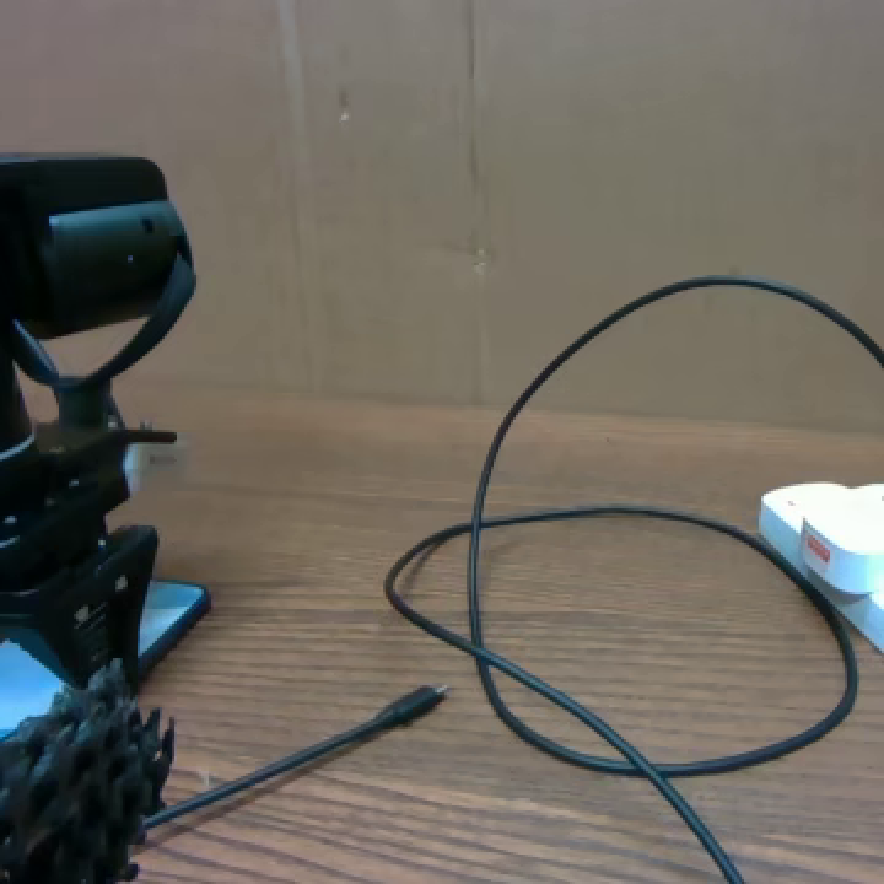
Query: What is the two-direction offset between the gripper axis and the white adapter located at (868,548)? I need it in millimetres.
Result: Right: 140 millimetres / down: 128 millimetres
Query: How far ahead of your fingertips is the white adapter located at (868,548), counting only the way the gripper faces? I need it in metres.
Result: 0.244 metres
